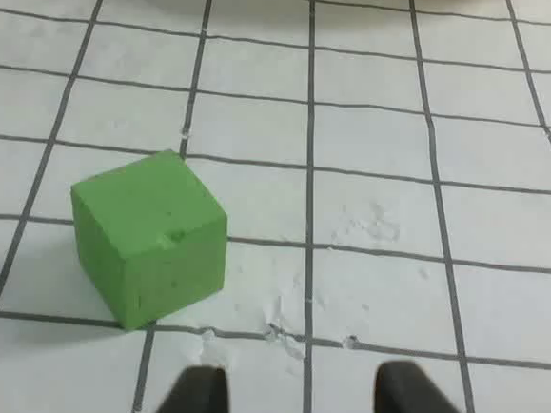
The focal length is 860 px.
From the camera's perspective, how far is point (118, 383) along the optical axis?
243 millimetres

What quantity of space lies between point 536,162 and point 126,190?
0.17 m

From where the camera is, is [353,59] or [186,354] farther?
[353,59]

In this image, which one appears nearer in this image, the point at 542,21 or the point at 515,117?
the point at 515,117

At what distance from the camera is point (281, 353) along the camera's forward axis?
10.04 inches

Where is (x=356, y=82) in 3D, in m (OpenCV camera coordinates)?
(0.033, -0.051, 0.357)

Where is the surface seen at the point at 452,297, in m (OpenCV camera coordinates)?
(0.057, 0.029, 0.277)

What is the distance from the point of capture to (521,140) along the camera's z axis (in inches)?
13.33

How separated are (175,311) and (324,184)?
79 mm

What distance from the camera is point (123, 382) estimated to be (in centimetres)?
24.3

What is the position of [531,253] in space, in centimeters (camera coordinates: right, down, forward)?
(8.7, 1.6, 29.4)

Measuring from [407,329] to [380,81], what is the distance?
12.9cm

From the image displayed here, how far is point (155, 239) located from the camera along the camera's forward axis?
236mm

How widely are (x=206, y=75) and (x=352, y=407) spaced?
162 millimetres

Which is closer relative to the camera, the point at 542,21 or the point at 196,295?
the point at 196,295

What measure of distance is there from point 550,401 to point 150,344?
117 millimetres

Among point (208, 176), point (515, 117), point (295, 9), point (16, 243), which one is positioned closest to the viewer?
point (16, 243)

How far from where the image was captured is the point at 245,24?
381 mm

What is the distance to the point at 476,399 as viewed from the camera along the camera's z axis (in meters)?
0.25

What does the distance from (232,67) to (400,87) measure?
0.229ft

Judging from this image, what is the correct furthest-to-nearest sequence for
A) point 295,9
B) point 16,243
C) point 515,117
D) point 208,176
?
1. point 295,9
2. point 515,117
3. point 208,176
4. point 16,243

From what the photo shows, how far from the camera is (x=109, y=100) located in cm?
33.3

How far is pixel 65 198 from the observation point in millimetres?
292
